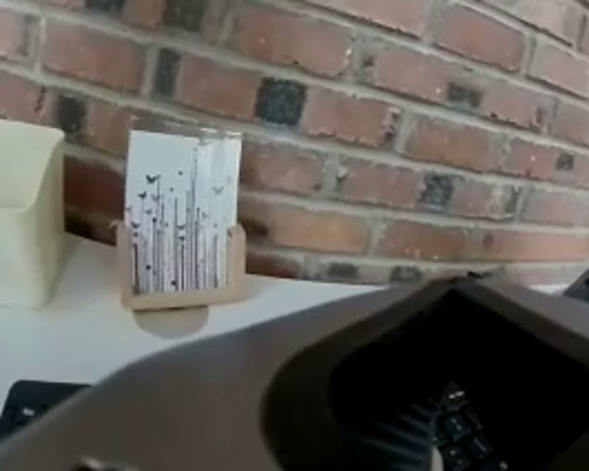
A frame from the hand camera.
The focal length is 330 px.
How far away from the viewer does the surface at x=300, y=248 sit? Report lengths in centimetres. Reply in plain English.
Answer: About 37.0 cm.
Depth of the surface at x=519, y=65 from the viewer? Report lengths in centimetres. Reply in plain English.
Answer: The camera is 26.1 cm from the surface at x=519, y=65.
Can you tell how far the surface at x=353, y=147 is from the camera? Report lengths in centimetres. Reply in plain English.
Answer: Estimated at 31.5 cm.
Which sits further from the lens, the surface at x=574, y=255 or the surface at x=215, y=184? Reply in plain English.
Answer: The surface at x=574, y=255, I'd say.
Camera-to-surface at x=543, y=275 range? Report lengths in centimetres. Reply in plain English.
Answer: Around 40.4 cm.
If I'm looking through this camera, how far away is the surface at x=257, y=49? Report lengths in centimetres. Reply in plain English.
Answer: The depth is 27.5 cm.
distance from the surface at x=519, y=65 to the surface at x=257, y=49? Report lengths in centimetres. Reply in plain English.
Answer: Just about 26.9 cm.
